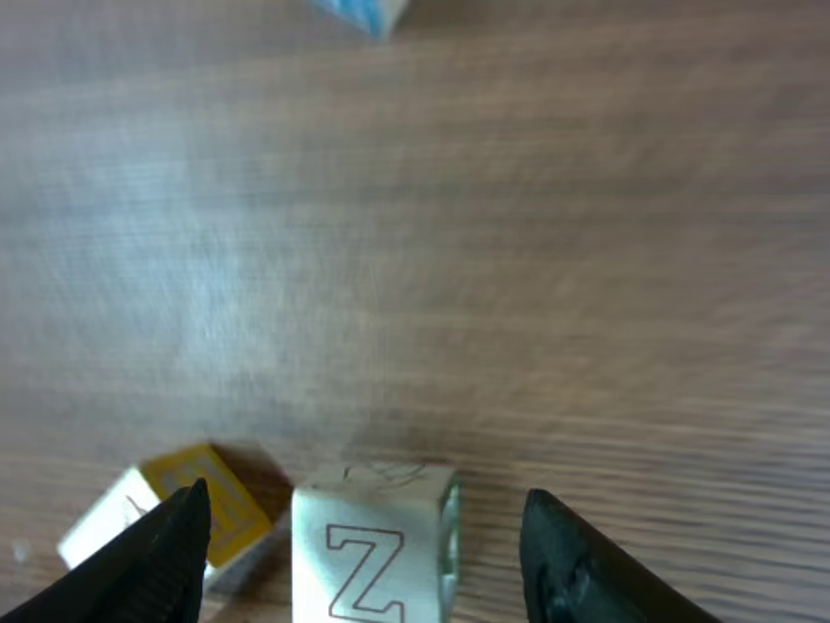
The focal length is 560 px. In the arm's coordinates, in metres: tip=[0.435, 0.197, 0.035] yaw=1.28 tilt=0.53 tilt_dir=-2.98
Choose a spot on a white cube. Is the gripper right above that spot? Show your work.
White cube: at (376, 509)
Spot straight below the gripper: (383, 491)
Offset right in the image ≈ -0.001 m
Offset up in the image ≈ -0.002 m
Image right, in the arm's axes = (cos(yaw), sin(yaw)) = (cos(1.28), sin(1.28)) = (0.287, 0.958)
Image up, in the arm's axes = (-sin(yaw), cos(yaw)) = (-0.958, 0.287)
Move = offset right * image right + offset up * image up = -0.001 * (0.287, 0.958) + (-0.002) * (-0.958, 0.287) = (0.002, -0.002) m
Goal = tip + move = (0.435, 0.197) + (0.002, -0.002) = (0.437, 0.195) m
Distance to move = sqrt(0.002^2 + (-0.002)^2) = 0.003 m
Lined up (within 0.02 m)? 0.003 < 0.02, so yes
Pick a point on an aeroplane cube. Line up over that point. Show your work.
Aeroplane cube: at (153, 478)
Spot straight below the gripper: (383, 491)
Offset right in the image ≈ -0.054 m
Offset up in the image ≈ -0.001 m
Image right, in the arm's axes = (cos(yaw), sin(yaw)) = (cos(1.28), sin(1.28)) = (0.287, 0.958)
Image up, in the arm's axes = (-sin(yaw), cos(yaw)) = (-0.958, 0.287)
Move = offset right * image right + offset up * image up = -0.054 * (0.287, 0.958) + (-0.001) * (-0.958, 0.287) = (-0.015, -0.052) m
Goal = tip + move = (0.435, 0.197) + (-0.015, -0.052) = (0.420, 0.145) m
Distance to move = sqrt((-0.015)^2 + (-0.052)^2) = 0.054 m
Lined up to begin with (within 0.02 m)? 0.054 >= 0.02, so no
